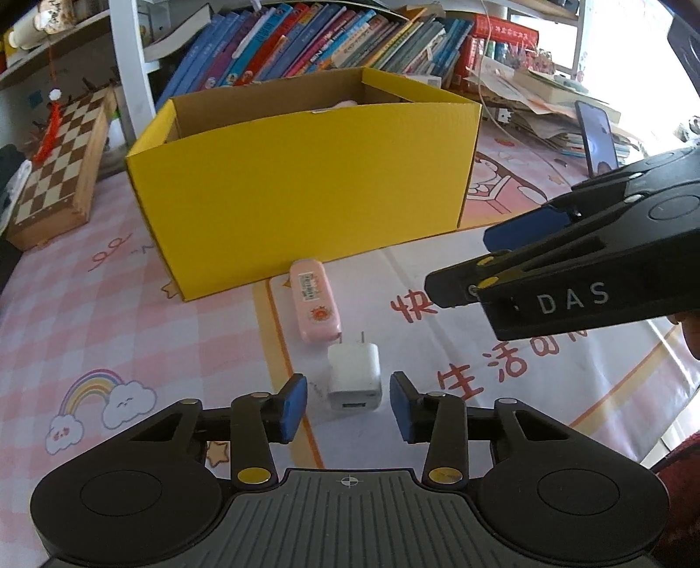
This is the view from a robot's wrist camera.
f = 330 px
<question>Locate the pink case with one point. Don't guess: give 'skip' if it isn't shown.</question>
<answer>(x=314, y=301)</answer>
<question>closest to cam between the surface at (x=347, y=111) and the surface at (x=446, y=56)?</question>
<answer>The nearer one is the surface at (x=347, y=111).</answer>
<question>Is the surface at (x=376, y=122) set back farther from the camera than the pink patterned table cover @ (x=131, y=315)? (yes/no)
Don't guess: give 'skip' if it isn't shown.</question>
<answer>No</answer>
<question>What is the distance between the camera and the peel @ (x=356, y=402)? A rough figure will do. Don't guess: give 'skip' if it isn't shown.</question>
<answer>skip</answer>
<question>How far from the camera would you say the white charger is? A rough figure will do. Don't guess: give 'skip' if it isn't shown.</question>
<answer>Somewhere near 16 centimeters.</answer>
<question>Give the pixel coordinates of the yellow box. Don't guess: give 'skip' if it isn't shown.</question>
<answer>(x=301, y=192)</answer>
